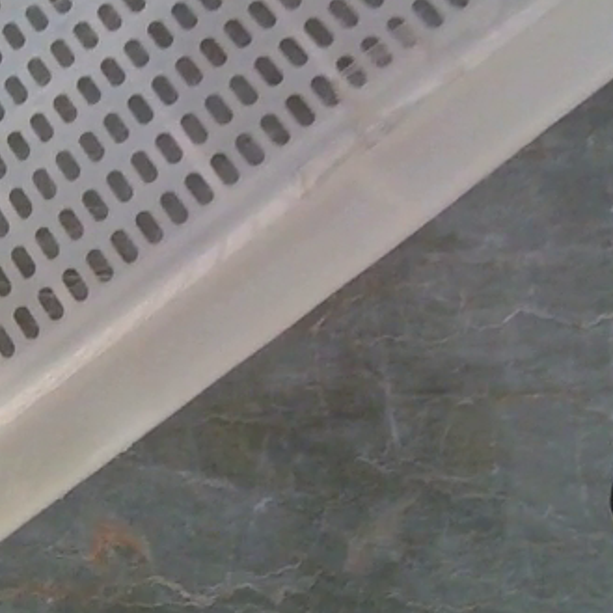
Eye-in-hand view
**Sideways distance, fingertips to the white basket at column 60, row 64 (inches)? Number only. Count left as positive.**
+2.5

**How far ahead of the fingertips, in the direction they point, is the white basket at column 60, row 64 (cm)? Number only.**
16.8

